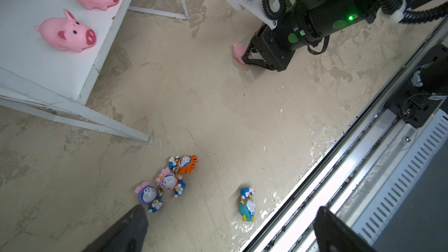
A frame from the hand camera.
Should the hand be moved left or right to match up with the orange-hooded figurine near [187, 163]?
A) right B) left
Answer: B
I need to know whether the blue-hooded figurine near [247, 205] is less than 10 cm from the hand's fingertips.
A) Yes B) No
Answer: B
What is the depth gap between the gripper fingertips and the orange-hooded figurine near [187, 163], along the approach direction only?
A) 11 cm B) 17 cm C) 6 cm D) 4 cm
Answer: B
